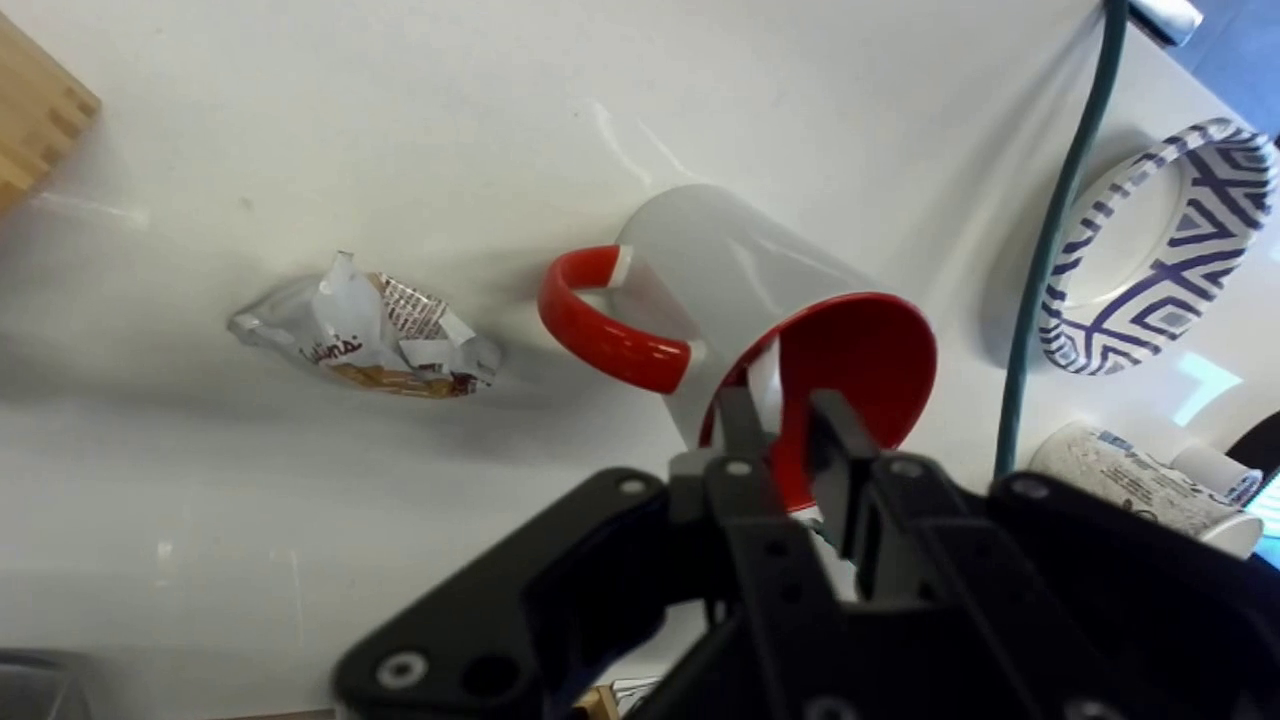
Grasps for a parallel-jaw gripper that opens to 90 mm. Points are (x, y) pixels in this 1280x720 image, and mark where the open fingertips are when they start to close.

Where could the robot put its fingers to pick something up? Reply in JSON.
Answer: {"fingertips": [[335, 396], [441, 234]]}

